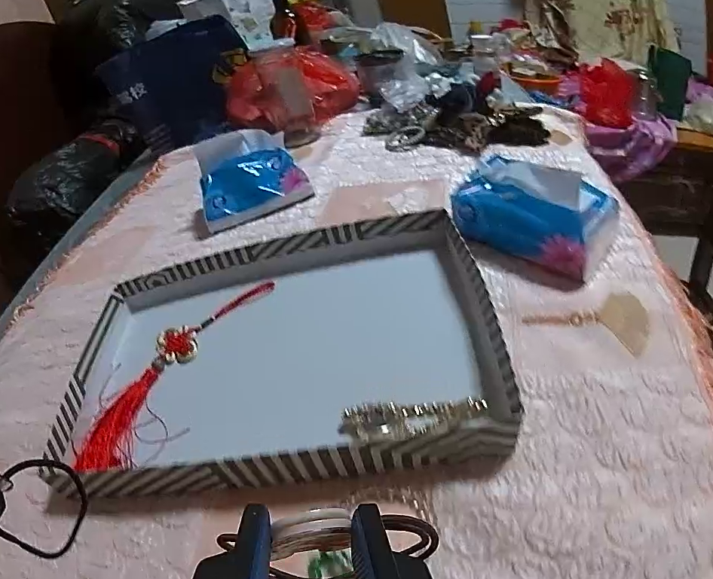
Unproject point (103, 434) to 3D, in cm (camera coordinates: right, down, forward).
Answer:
(-19.9, 10.7, 31.3)

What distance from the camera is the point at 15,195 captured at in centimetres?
79.8

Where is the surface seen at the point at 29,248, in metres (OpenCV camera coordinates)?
(-0.704, -0.134, 0.844)

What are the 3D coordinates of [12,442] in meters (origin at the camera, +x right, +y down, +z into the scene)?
(-0.328, 0.129, 0.337)

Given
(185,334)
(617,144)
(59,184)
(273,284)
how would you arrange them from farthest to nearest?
1. (617,144)
2. (59,184)
3. (273,284)
4. (185,334)

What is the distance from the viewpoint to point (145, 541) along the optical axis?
243mm

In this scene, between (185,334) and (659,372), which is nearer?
(659,372)

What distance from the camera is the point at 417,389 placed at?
0.991 feet

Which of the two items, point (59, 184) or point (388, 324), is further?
point (59, 184)

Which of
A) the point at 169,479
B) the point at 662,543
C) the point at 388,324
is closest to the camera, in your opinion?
the point at 662,543

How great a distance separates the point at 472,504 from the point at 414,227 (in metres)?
0.254

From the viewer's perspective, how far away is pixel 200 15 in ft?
3.034

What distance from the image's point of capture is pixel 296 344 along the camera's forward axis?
35.8 cm

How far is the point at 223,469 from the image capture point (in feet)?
0.816

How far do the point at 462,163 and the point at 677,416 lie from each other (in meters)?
0.403

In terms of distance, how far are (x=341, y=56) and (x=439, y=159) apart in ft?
1.714

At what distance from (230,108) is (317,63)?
0.177 m

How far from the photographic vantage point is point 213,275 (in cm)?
43.5

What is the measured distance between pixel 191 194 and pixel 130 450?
452 millimetres

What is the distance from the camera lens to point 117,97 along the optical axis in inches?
31.60

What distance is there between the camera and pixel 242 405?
319mm

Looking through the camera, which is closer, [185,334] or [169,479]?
[169,479]

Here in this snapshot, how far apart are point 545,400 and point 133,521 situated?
0.946 feet
